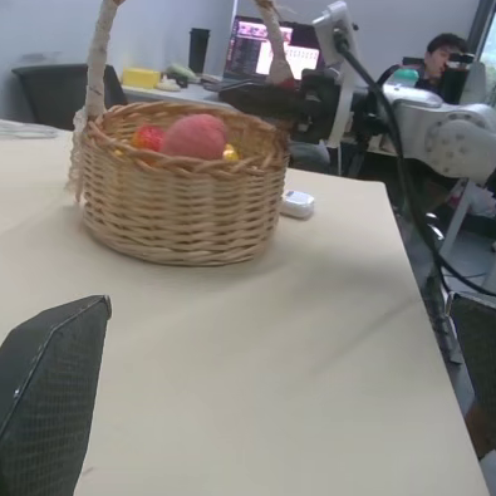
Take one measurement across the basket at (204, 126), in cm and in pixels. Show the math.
True size ~ 17.6 cm
Opposite edges: (85, 105), (287, 141)
Size in pixels = sqrt((287 - 85)**2 + (141 - 105)**2) = 205 px
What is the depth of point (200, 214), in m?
0.383
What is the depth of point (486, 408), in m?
0.088
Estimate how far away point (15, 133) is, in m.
0.745
